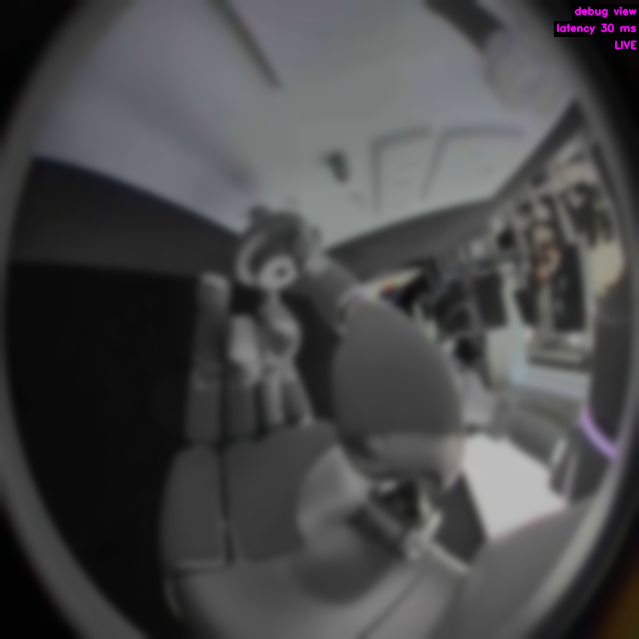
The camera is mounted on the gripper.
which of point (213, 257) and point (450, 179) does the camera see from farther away Point (213, 257)
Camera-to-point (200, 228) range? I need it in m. 0.159 m
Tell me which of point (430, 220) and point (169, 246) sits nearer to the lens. Point (169, 246)
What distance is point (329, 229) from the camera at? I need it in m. 0.242 m
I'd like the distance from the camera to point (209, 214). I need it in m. 0.143 m
